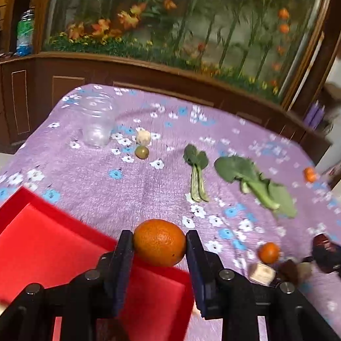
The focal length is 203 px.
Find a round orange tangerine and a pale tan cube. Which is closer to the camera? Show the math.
Round orange tangerine: pixel (159, 247), depth ≈ 10.7 cm
Pale tan cube: pixel (261, 273), depth ≈ 22.7 cm
Compare the depths: 10.7 < 22.7
Answer: round orange tangerine
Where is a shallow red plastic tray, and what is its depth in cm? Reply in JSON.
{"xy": [5, 224], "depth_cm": 19.0}
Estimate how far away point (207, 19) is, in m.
0.934
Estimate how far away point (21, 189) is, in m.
0.205
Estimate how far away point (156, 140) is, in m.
0.423
